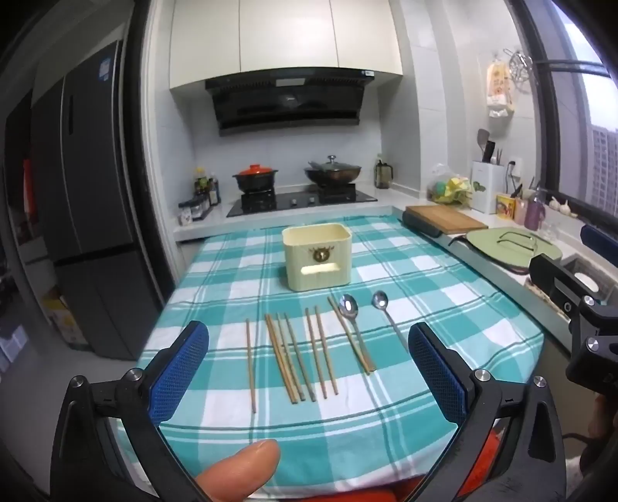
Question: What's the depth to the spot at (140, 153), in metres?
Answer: 0.726 m

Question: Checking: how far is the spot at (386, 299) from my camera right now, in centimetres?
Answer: 49.6 cm

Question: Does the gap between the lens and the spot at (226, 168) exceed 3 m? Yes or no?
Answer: no

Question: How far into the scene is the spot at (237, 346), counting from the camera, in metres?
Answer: 0.418 m

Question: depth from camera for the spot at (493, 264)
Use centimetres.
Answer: 48.0 cm

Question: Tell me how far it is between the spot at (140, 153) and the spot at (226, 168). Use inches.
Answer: 28.0 in

